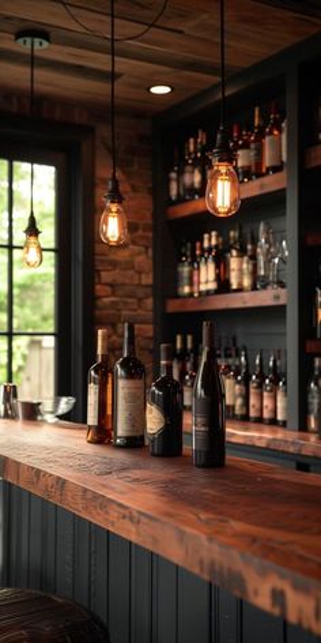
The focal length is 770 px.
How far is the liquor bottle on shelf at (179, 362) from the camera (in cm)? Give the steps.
Endpoints: (180, 333), (179, 383)
Real size ≈ 27.3 cm
Size in pixels = √((180 - 179)² + (383 - 333)²) = 50 px
Distance from the camera = focal length · real size / size in pixels = 770 · 27.3 / 50 = 420.4 cm
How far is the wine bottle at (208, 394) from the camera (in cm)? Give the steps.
Endpoints: (209, 321), (208, 467)
Real size ≈ 35.0 cm
Size in pixels = √((209 - 208)² + (467 - 321)²) = 146 px
Distance from the camera = focal length · real size / size in pixels = 770 · 35.0 / 146 = 184.6 cm
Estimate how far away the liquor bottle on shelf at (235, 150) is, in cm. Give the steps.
Endpoints: (237, 123), (235, 168)
Real size ≈ 22.8 cm
Size in pixels = √((237 - 235)² + (168 - 123)²) = 45 px
Distance from the camera = focal length · real size / size in pixels = 770 · 22.8 / 45 = 390.1 cm
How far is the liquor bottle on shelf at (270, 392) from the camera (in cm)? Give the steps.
Endpoints: (271, 353), (268, 424)
Real size ≈ 33.1 cm
Size in pixels = √((271 - 268)² + (424 - 353)²) = 71 px
Distance from the camera = focal length · real size / size in pixels = 770 · 33.1 / 71 = 359.0 cm
